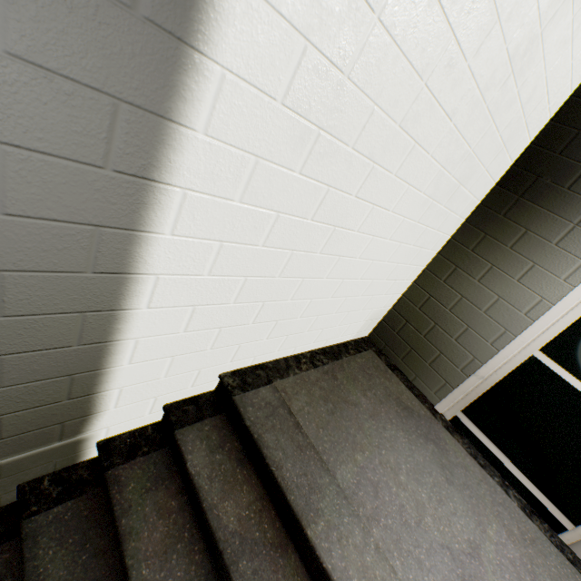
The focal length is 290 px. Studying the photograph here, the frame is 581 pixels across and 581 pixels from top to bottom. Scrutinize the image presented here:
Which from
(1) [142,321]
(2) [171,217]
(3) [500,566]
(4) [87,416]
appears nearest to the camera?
(2) [171,217]

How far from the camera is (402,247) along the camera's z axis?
2.12m

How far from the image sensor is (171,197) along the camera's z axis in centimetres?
88

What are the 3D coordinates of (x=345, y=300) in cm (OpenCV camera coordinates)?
(41, 7, 216)

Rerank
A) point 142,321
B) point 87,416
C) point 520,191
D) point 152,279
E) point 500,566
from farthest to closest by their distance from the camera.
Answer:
point 520,191
point 500,566
point 87,416
point 142,321
point 152,279

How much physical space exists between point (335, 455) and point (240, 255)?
1.33m

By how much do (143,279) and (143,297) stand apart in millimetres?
88

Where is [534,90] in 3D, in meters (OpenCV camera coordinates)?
(1.42, -1.17, 1.70)

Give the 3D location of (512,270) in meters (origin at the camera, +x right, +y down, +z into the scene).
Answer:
(1.72, -0.15, 2.26)

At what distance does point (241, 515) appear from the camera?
4.63 ft

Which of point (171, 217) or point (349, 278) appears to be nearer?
point (171, 217)

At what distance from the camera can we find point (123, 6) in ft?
1.88

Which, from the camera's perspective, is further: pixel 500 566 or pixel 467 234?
pixel 467 234

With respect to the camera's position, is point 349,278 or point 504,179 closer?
point 349,278

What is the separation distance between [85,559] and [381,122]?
229 cm

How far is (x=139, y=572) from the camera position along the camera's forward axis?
1227 millimetres

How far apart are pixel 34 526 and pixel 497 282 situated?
319 cm

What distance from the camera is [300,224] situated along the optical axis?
131 centimetres

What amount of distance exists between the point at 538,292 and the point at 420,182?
135 cm

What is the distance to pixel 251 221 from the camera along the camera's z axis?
1.13 metres

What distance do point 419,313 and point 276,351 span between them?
4.92 ft

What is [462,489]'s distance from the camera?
2000mm

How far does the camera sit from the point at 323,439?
177 centimetres
